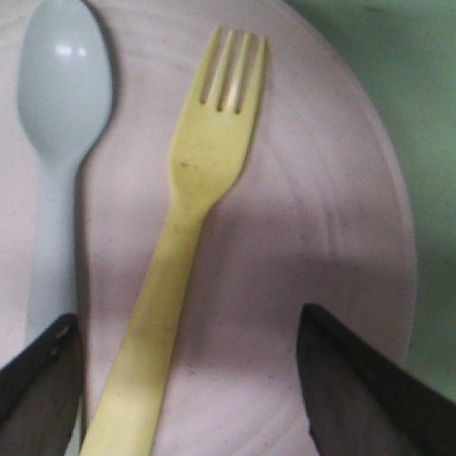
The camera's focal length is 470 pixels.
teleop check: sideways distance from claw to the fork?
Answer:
Right by 0.5 centimetres.
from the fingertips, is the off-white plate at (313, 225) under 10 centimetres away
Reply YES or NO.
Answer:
YES.
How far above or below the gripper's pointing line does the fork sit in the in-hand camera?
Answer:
Up by 4.1 centimetres.
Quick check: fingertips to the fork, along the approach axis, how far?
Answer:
Around 5.6 centimetres.
